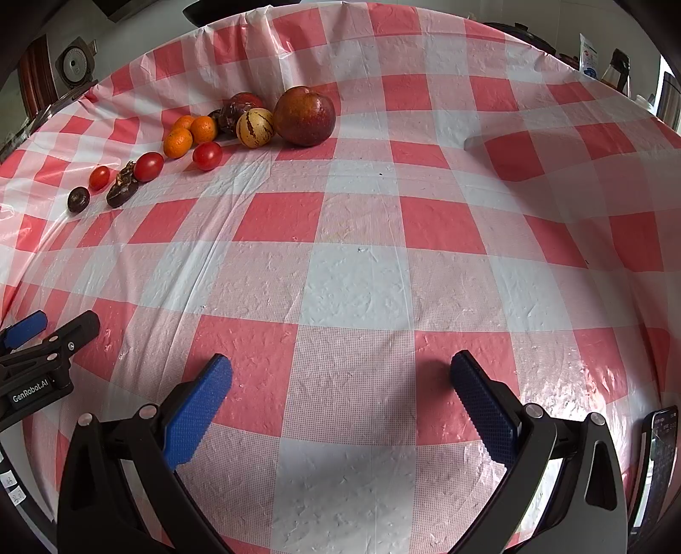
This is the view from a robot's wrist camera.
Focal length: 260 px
Can you estimate how far the surface at [414, 242] is from the surface at [238, 302]? Answer: roughly 11.6 centimeters
So how far away from us is the surface at [552, 323] in this picture? Answer: roughly 12.8 centimeters
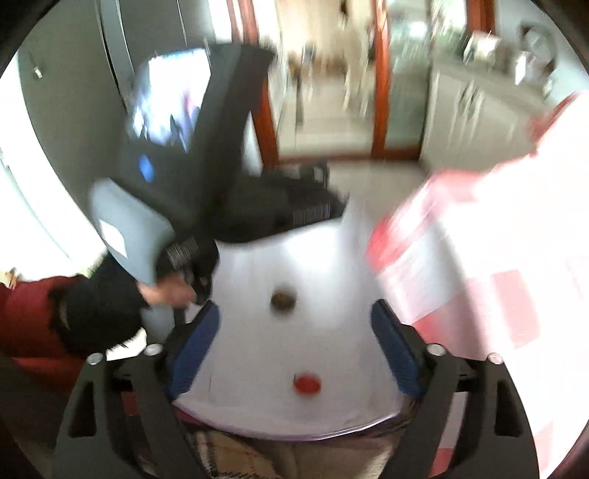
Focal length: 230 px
Can you estimate how far the surface at [301, 392] is from the surface at [298, 155]? Answer: roughly 159.3 centimeters
So how far away from us is the surface at [364, 362] in this picture? Answer: roughly 31.2 centimeters
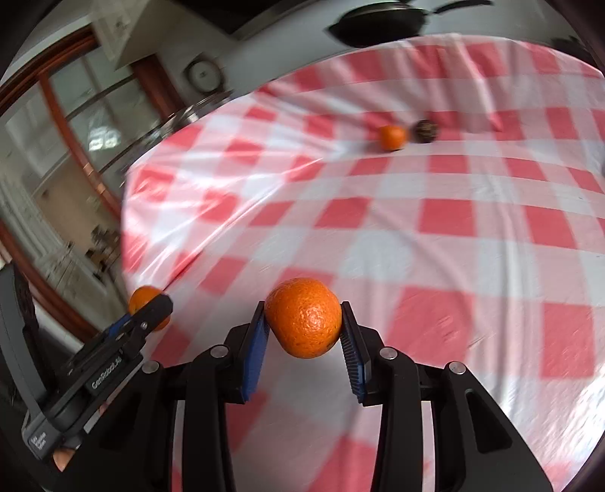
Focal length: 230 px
Can you estimate how far the surface at [252, 107] is from the surface at [230, 392]? Answer: roughly 46.8 centimeters
So how far away from us is the surface at [437, 282] in this picture? Answer: roughly 15.0 centimeters
